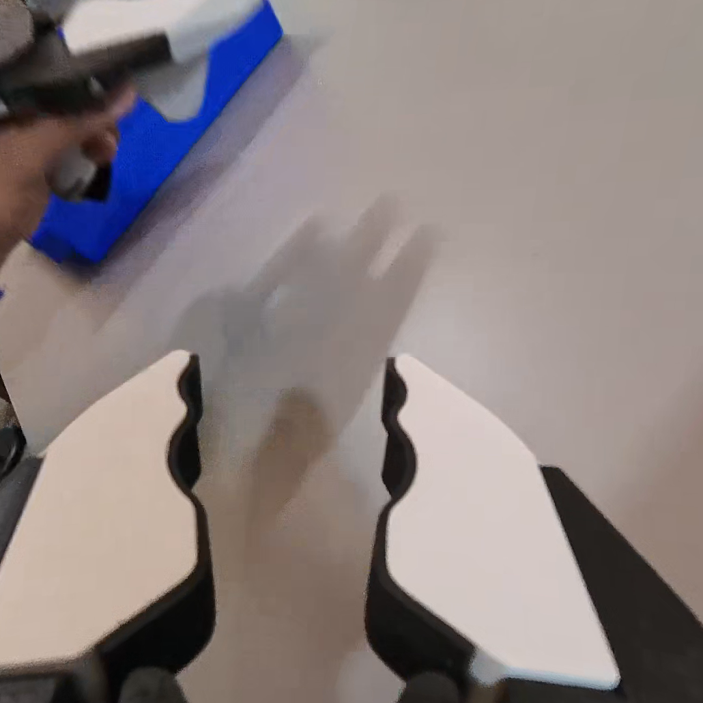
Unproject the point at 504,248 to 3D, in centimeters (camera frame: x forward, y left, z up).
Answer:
(24.8, -6.3, 4.3)

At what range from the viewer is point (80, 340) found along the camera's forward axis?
396 mm

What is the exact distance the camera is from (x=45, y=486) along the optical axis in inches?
3.19

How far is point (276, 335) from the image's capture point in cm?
29.0

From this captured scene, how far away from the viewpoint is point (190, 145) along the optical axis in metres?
0.472

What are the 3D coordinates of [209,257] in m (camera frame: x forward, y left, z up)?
(0.367, 0.098, 0.062)

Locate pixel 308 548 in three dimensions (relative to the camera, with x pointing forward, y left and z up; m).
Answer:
(0.211, 0.019, -0.078)

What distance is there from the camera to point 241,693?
7.49 inches

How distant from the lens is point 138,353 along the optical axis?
1.139ft

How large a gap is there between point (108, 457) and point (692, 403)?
16.9 cm

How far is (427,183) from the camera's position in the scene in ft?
0.971

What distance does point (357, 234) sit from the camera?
30.3cm

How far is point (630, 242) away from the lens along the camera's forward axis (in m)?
0.220

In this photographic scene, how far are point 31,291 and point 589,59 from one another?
1.554 feet

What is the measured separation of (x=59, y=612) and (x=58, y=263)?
1.686ft
